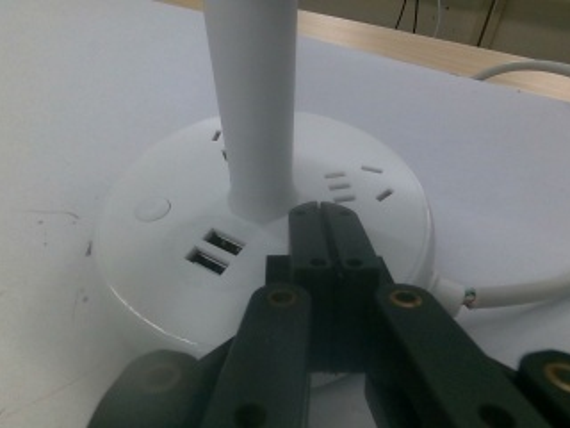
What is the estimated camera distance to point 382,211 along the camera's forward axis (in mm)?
128

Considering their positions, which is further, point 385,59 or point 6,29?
point 6,29

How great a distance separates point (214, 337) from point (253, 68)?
6.6cm

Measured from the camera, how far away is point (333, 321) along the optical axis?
0.262ft

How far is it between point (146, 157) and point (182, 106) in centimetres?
9.1

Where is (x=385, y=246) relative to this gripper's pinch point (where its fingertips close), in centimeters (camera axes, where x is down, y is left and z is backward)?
(0.2, -2.2, -0.6)

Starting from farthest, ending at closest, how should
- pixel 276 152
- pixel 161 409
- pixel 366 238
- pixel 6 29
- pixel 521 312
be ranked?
pixel 6 29 → pixel 521 312 → pixel 276 152 → pixel 366 238 → pixel 161 409

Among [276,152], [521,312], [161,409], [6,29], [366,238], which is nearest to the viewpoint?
[161,409]

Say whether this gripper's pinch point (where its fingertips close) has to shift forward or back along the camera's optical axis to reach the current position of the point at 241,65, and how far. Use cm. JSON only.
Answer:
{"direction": "back", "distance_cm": 2.2}

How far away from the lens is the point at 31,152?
0.20 metres

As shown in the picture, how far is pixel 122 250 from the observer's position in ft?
0.39

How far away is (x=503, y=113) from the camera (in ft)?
0.72

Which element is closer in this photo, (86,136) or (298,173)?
(298,173)

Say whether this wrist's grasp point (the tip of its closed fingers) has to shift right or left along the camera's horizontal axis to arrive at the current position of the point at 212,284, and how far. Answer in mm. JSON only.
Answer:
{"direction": "left", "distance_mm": 29}

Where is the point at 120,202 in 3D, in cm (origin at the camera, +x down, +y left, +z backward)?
(-0.4, 5.7, -13.3)

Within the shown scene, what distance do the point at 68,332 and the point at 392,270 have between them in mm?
110

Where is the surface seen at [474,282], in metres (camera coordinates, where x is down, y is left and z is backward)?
(0.025, -0.070, -0.143)

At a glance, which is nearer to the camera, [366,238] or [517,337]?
[366,238]

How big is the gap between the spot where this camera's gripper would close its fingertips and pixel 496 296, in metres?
0.06

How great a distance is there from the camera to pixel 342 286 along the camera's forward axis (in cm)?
7.8

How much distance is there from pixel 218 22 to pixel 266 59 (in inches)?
0.52

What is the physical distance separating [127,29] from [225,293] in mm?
290

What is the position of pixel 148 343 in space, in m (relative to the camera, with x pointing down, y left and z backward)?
(0.036, 0.038, -0.107)

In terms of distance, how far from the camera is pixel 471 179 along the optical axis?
7.19 inches

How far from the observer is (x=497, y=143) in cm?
20.1

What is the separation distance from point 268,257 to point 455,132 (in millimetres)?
151

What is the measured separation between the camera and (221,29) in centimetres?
8.6
